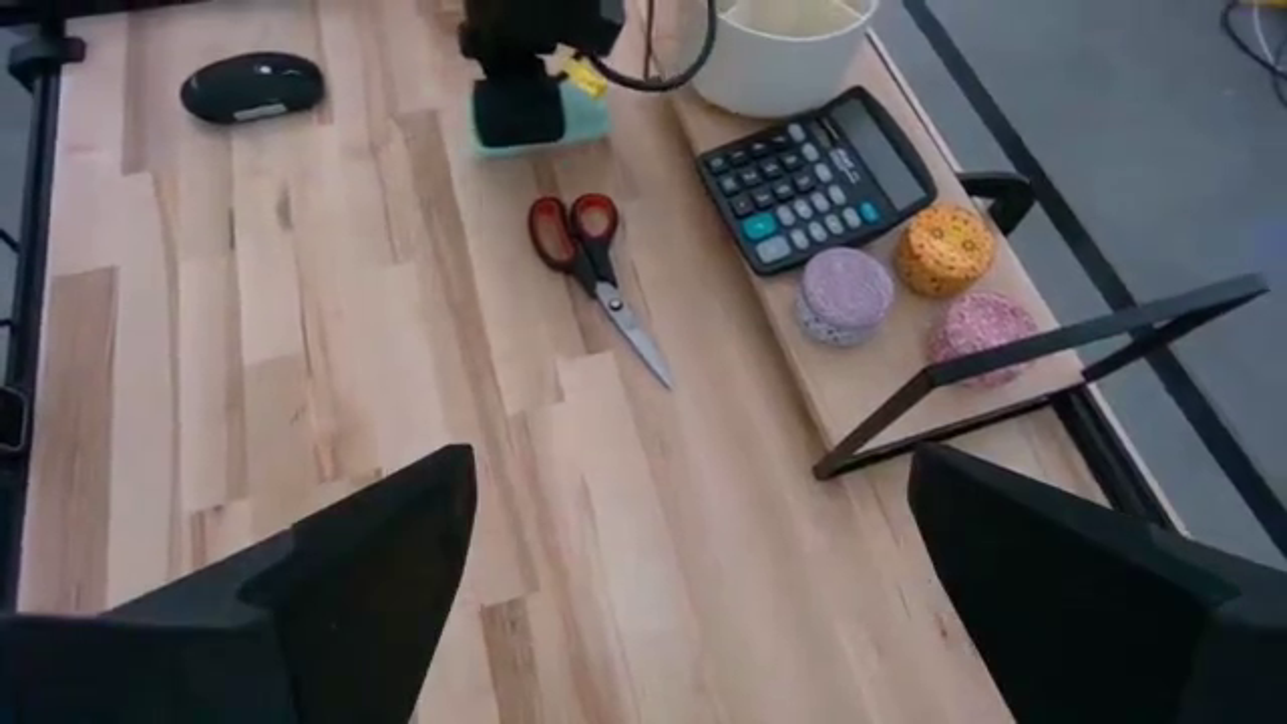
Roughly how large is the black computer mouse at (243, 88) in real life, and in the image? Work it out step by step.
Actual span ≈ 11.7 cm
Endpoints: (181, 101), (319, 73)
Span in the image = √((319 - 181)² + (101 - 73)²) = 141 px
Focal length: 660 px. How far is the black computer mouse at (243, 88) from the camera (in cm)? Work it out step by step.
Depth = focal length × actual span / span in the image = 660 × 11.7 / 141 = 54.8 cm
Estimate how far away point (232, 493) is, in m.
0.437
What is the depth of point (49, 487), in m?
0.433
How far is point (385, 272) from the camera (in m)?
0.517
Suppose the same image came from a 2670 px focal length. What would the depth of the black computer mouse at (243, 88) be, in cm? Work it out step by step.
Depth = focal length × actual span / span in the image = 2670 × 11.7 / 141 = 221.6 cm
